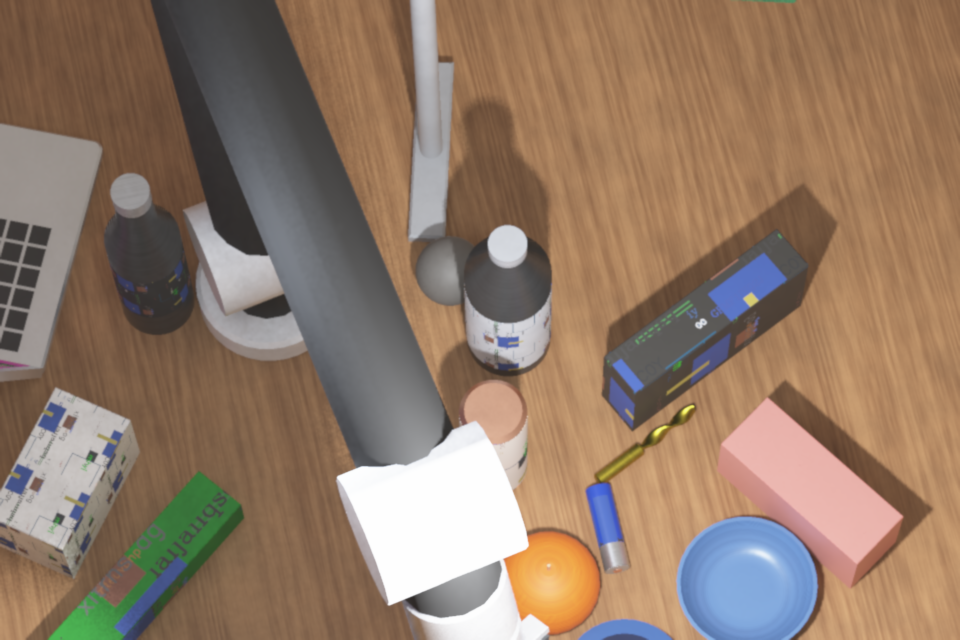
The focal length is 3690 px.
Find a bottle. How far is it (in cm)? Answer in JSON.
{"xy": [147, 259], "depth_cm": 288.1}
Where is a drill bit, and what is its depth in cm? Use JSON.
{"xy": [639, 449], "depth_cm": 296.9}
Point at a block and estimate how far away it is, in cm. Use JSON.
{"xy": [809, 492], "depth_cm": 289.5}
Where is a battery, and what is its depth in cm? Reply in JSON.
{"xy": [607, 528], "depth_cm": 293.6}
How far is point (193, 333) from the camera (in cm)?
302.1
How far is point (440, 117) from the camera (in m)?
3.000
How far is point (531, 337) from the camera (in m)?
2.935
